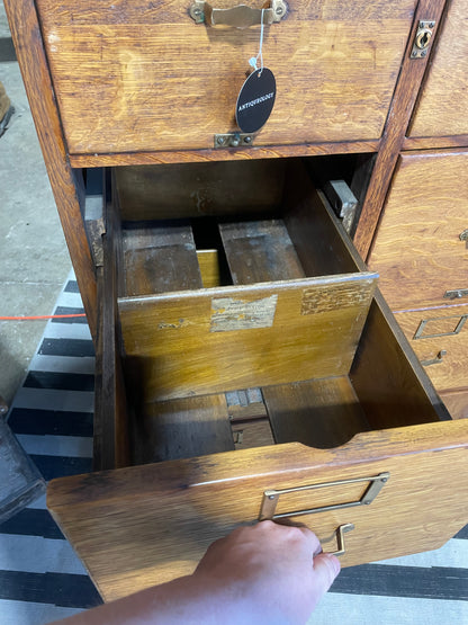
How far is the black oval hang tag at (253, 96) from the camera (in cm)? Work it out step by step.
Endpoints: (267, 67), (245, 133)
True size ~ 7.7 cm
Size in the image = sqrt((267 - 245)**2 + (133 - 67)**2) = 70 px
Focal length ~ 460 px
Distance = focal length * true size / size in the image = 460 * 7.7 / 70 = 50.6 cm
